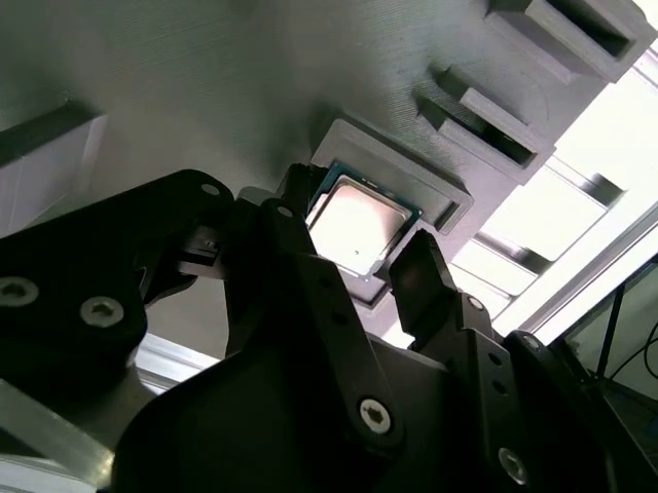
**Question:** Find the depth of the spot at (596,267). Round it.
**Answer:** 7 in

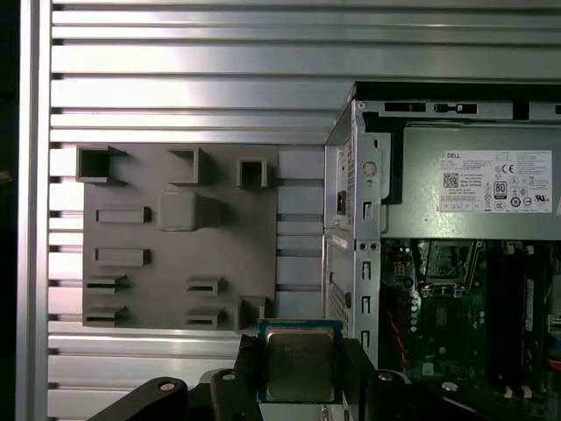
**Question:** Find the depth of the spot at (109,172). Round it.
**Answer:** 15 in

